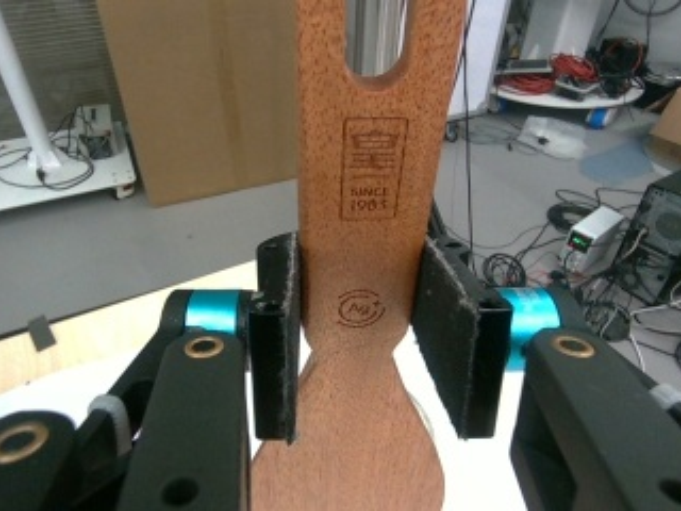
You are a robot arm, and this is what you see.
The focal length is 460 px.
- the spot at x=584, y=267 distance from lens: 1.52 m
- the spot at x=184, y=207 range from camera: 1.82 m
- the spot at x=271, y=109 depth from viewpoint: 1.80 m
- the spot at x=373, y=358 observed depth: 0.10 m
